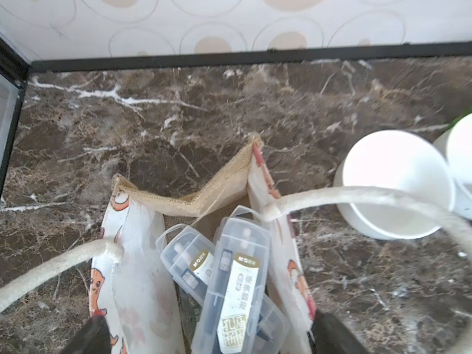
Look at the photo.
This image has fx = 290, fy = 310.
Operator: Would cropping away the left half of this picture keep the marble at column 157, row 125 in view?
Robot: no
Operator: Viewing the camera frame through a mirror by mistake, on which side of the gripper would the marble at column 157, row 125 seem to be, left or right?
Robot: right
